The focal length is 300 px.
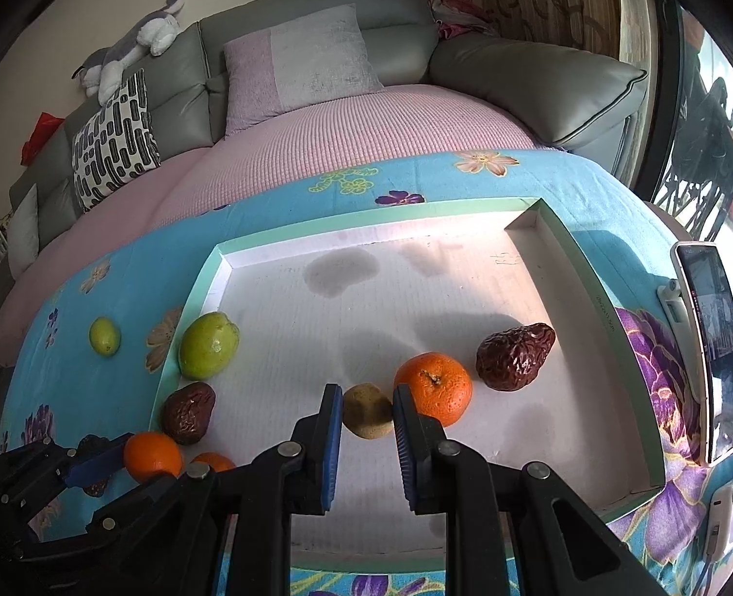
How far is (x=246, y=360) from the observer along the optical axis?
195mm

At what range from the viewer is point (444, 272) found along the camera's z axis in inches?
8.46

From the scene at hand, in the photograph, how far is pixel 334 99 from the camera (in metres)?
0.599

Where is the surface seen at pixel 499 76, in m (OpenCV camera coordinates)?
(0.276, -0.467, 0.448)

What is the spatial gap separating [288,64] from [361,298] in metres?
0.700

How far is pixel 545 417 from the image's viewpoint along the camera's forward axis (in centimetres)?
13.5

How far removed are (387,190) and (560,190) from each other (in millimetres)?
195

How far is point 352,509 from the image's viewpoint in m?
0.126

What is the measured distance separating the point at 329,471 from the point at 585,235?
27.7 cm

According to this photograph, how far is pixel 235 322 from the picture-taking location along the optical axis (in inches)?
8.68

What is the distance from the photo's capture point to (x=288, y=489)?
0.066m

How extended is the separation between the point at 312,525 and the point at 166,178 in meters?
0.845

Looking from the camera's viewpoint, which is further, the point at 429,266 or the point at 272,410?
the point at 429,266

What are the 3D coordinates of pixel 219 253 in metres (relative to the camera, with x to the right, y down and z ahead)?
(-0.135, -0.042, 0.247)

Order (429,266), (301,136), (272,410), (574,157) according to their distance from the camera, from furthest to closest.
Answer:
(301,136) > (574,157) > (429,266) > (272,410)

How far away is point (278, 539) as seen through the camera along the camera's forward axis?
0.045 metres

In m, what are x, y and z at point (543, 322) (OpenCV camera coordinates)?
(0.107, 0.014, 0.156)

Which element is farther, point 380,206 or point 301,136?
point 301,136

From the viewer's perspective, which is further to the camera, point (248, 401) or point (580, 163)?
point (580, 163)

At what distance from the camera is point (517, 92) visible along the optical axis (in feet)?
1.331

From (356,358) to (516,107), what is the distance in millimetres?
539

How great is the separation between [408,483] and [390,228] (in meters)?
0.199

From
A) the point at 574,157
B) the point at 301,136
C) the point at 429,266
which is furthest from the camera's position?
the point at 301,136
